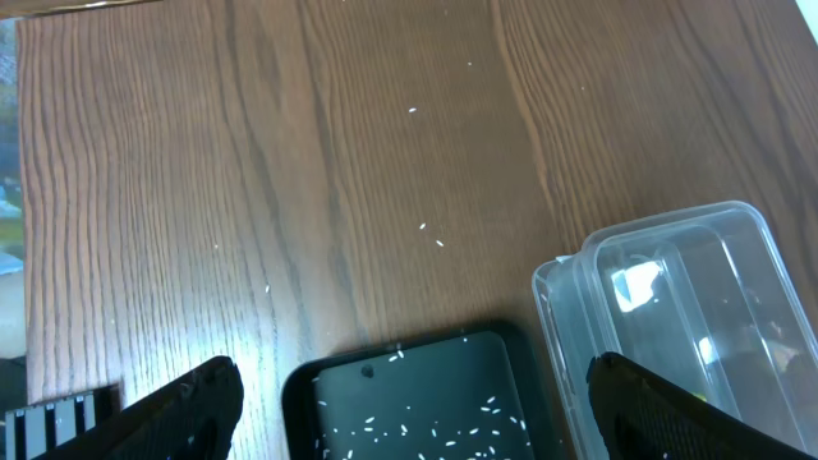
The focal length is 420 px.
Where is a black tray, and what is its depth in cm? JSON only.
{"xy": [418, 387], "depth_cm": 33.1}
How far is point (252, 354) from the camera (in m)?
0.328
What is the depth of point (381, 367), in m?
0.332
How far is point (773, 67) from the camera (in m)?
0.428
